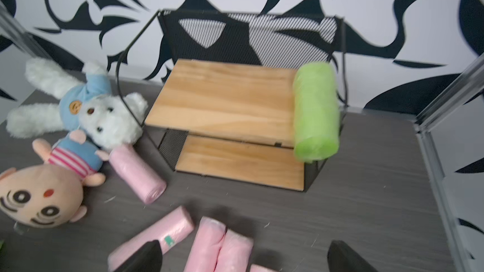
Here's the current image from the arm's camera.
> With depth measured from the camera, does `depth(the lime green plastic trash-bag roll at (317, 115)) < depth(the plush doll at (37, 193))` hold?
Yes.
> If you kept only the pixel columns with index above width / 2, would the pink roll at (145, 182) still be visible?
No.
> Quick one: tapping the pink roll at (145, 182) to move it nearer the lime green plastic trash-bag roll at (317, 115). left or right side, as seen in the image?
Left.
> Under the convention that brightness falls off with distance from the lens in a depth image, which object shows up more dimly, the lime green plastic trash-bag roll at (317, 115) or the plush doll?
The plush doll.
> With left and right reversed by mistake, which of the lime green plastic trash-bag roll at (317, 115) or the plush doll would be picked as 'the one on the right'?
The plush doll.
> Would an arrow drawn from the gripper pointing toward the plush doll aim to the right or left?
Left.
